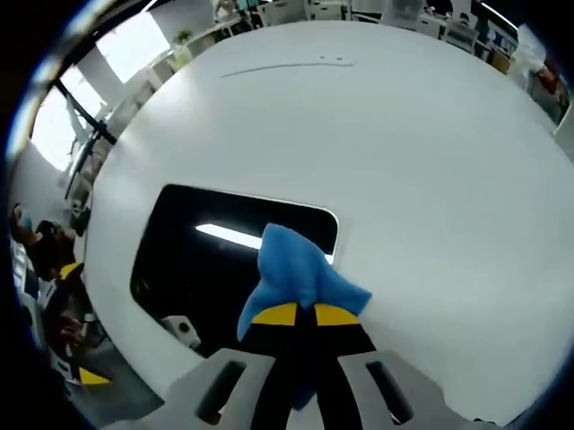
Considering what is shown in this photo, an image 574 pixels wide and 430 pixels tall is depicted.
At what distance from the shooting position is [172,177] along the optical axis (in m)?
0.216

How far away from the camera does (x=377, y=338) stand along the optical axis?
114mm

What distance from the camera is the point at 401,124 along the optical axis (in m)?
0.179

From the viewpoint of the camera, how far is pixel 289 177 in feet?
0.579

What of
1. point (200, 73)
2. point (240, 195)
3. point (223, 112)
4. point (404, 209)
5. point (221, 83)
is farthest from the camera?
point (200, 73)

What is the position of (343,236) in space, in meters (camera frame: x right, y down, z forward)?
(0.036, 0.013, 0.147)

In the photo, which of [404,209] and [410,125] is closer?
[404,209]

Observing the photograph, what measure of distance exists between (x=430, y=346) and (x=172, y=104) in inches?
24.65

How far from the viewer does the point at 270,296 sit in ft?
0.386

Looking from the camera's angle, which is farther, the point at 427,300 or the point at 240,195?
the point at 240,195

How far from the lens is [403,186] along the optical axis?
152 millimetres

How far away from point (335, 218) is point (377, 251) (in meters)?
0.043

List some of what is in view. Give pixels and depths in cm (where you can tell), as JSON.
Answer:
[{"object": "cleaning cloth", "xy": [300, 273], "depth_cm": 11.5}, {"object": "mirror", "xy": [206, 260]}]

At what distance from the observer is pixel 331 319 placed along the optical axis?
8.8 centimetres

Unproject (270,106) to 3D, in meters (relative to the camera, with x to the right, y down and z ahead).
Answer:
(-0.038, -0.157, 0.227)

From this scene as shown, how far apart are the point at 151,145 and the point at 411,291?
18.23 inches

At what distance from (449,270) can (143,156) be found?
49.1 cm

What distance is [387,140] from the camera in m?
0.173
